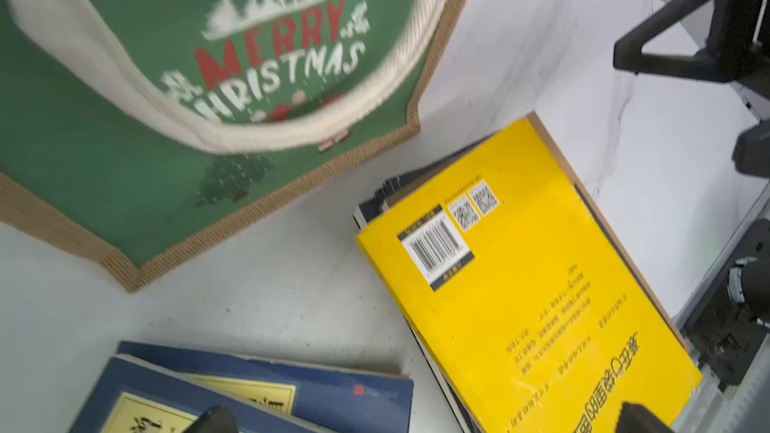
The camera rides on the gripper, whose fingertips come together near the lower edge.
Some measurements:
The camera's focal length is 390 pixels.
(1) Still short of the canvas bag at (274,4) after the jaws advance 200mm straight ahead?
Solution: no
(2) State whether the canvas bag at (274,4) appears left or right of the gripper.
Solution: left
